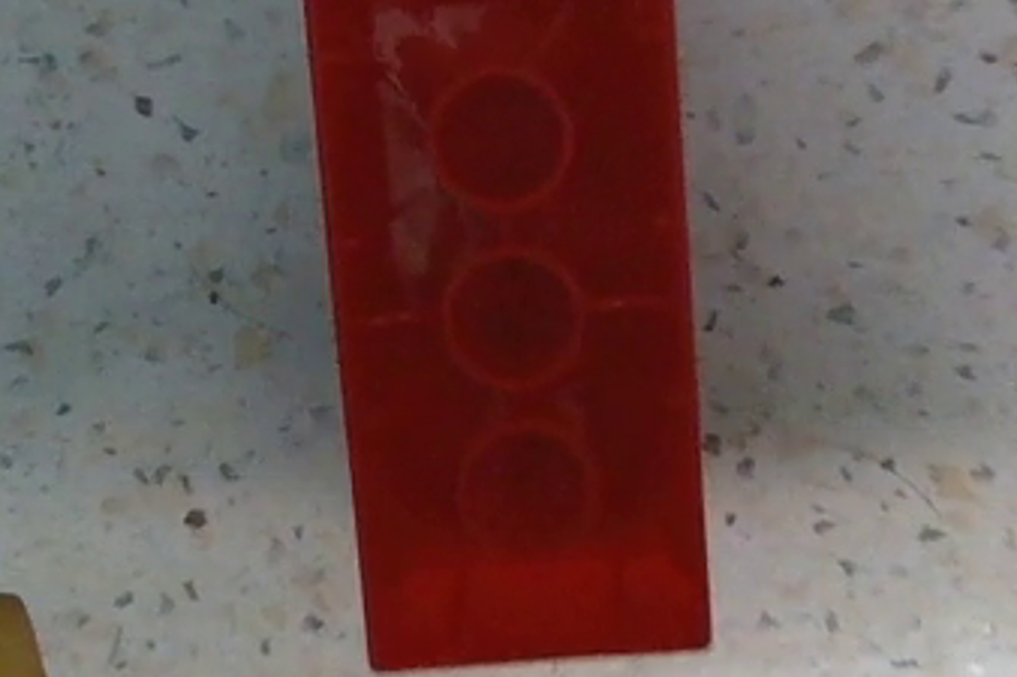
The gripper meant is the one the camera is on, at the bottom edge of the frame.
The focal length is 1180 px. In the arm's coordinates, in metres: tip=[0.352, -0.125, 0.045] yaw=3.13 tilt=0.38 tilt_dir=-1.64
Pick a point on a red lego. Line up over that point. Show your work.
Red lego: at (510, 311)
Going straight down, the gripper lands at: (546, 593)
Offset right in the picture ≈ -0.002 m
Offset up in the picture ≈ 0.027 m
Picture right, in the arm's axes = (cos(yaw), sin(yaw)) = (cos(3.13), sin(3.13)) = (-1.000, 0.012)
Picture up, in the arm's axes = (-sin(yaw), cos(yaw)) = (-0.012, -1.000)
Move = offset right * picture right + offset up * picture up = -0.002 * (-1.000, 0.012) + 0.027 * (-0.012, -1.000) = (0.002, -0.027) m
Target = tip + move = (0.352, -0.125) + (0.002, -0.027) = (0.354, -0.152) m
Distance to move = sqrt(0.002^2 + (-0.027)^2) = 0.027 m
Lined up before moving (within 0.02 m)? 0.027 >= 0.02, so no
